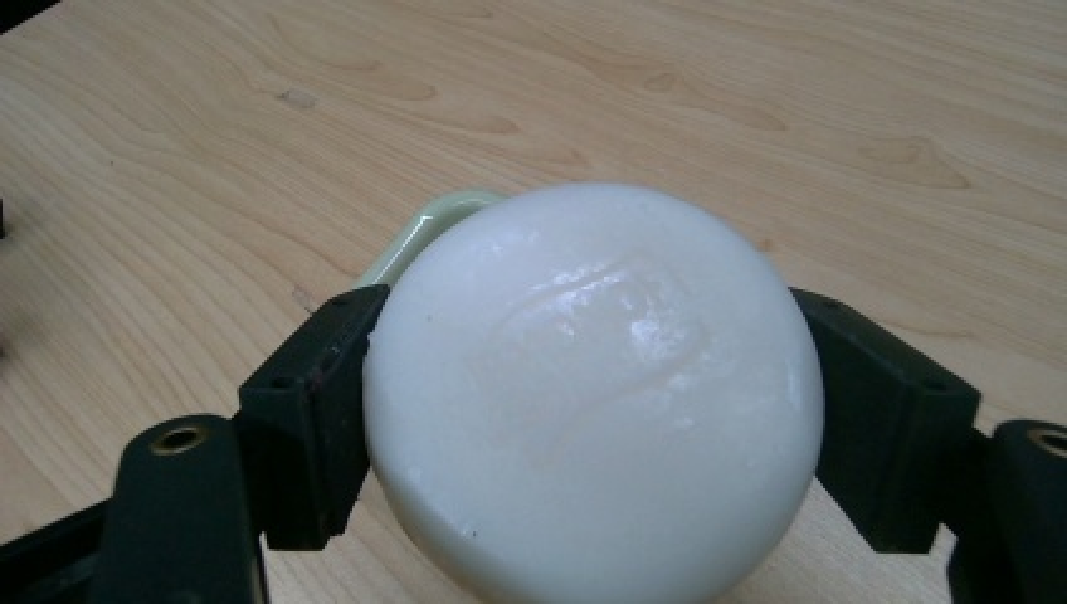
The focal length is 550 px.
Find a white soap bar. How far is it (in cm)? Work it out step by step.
Position in the image: (595, 386)
Edge pixels: (366, 393), (821, 393)
Size in pixels = 821 - 366 = 455 px
True size ≈ 6.2 cm
Depth = focal length × true size / size in pixels = 550 × 6.2 / 455 = 7.5 cm
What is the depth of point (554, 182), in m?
0.22
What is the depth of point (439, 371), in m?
0.07
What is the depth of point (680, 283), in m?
0.07
